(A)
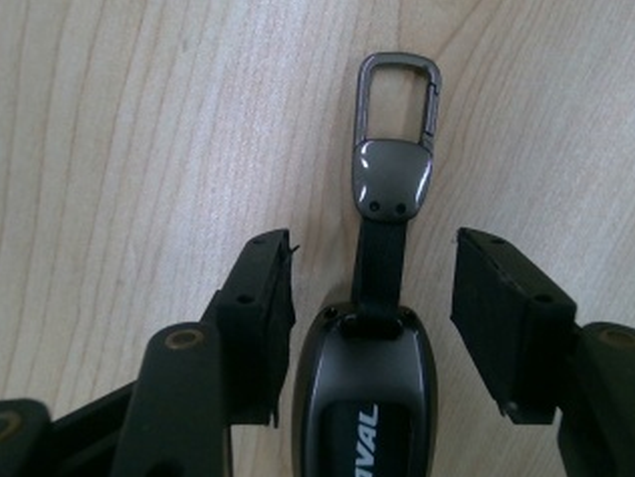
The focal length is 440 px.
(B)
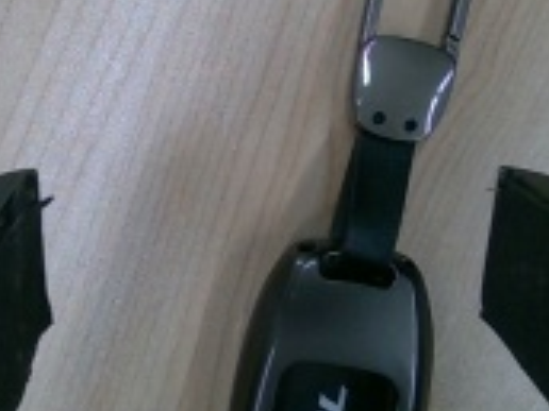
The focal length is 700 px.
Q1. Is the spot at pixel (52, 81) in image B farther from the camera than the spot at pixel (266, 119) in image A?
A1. yes

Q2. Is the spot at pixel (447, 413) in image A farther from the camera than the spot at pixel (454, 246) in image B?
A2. no

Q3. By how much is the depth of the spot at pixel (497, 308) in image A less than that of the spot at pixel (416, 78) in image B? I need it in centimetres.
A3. 6.8cm

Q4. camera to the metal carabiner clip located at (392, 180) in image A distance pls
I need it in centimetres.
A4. 11.2cm

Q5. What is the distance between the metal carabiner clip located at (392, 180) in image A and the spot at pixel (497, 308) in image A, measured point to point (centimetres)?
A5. 4.5cm

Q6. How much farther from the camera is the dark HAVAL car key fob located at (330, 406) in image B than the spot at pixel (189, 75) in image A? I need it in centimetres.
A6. 3.4cm

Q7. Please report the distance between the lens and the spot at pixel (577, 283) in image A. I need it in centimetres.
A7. 12.6cm

